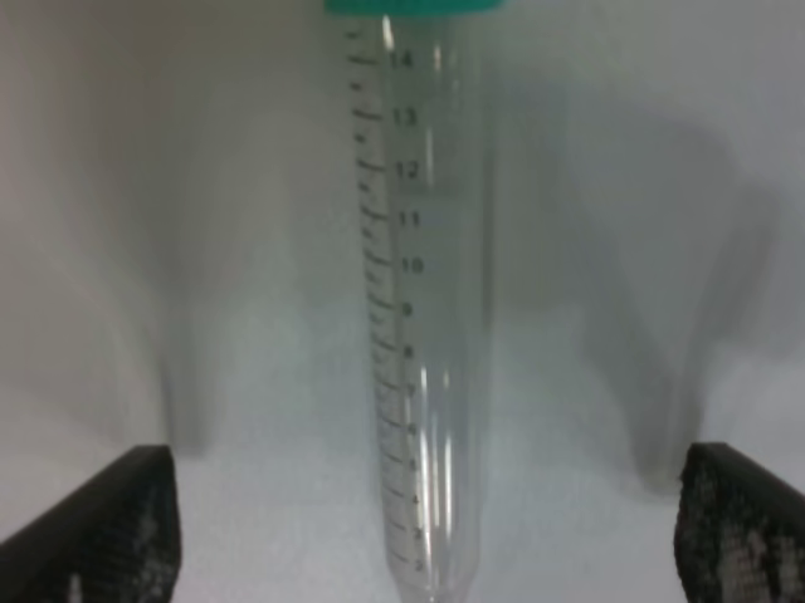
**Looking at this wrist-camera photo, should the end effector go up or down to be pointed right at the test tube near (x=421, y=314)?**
Up.

